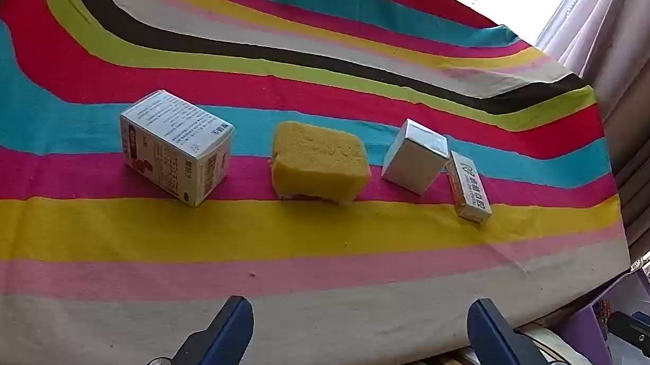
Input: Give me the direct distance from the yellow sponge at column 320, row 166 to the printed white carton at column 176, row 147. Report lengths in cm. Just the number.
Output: 8.9
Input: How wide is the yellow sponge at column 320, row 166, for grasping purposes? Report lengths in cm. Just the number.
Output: 6.6
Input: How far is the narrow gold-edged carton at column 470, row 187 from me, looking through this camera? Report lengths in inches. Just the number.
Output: 11.3
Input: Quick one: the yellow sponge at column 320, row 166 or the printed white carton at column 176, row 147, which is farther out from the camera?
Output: yellow sponge
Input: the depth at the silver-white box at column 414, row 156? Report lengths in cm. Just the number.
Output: 25.0
